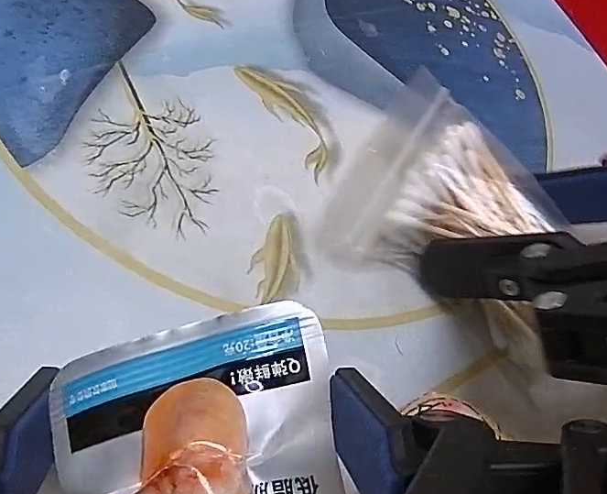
The spot at pixel column 585, row 303 from the spot at pixel column 545, row 186, distance (millimeters)?
~91 mm
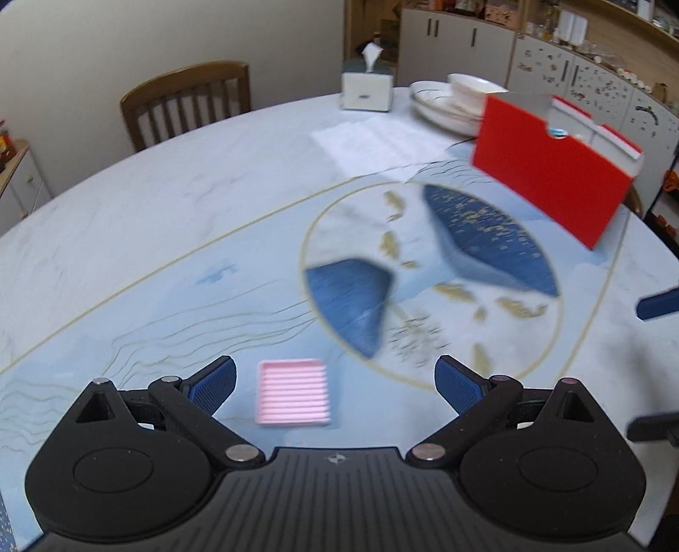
The spot at pixel column 343, row 170 from the spot at pixel column 135, row 72, distance (millimeters)?
~929 mm
